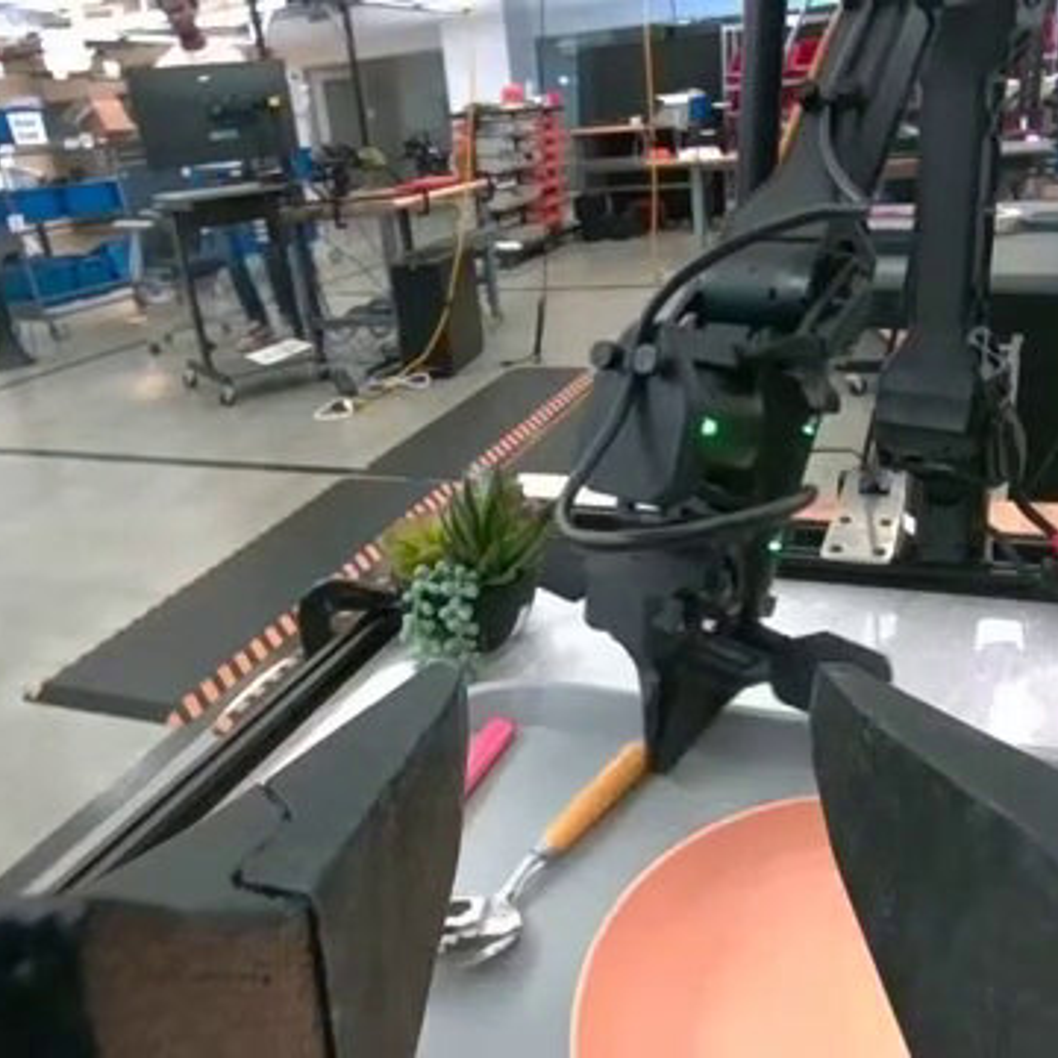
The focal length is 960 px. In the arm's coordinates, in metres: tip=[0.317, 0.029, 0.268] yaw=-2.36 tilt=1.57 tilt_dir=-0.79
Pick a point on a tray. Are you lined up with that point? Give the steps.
Tray: pixel (504, 1000)
Where the gripper would land if it went straight down: below the picture
Error right in the picture ≈ -0.048 m
Error up in the picture ≈ 0.237 m
Picture right, in the arm's axes = (cos(yaw), sin(yaw)) = (cos(-2.36), sin(-2.36)) = (-0.710, -0.704)
Picture up, in the arm's axes = (-sin(yaw), cos(yaw)) = (0.704, -0.710)
Move = error right × picture right + error up × picture up = -0.048 × (-0.710, -0.704) + 0.237 × (0.704, -0.710) = (0.201, -0.134) m
New position = tip + move = (0.317, 0.029) + (0.201, -0.134) = (0.518, -0.105) m
Length of the move = √(0.201² + (-0.134)²) = 0.242 m
Lined up (within 0.02 m)? 0.242 ≥ 0.02, so no
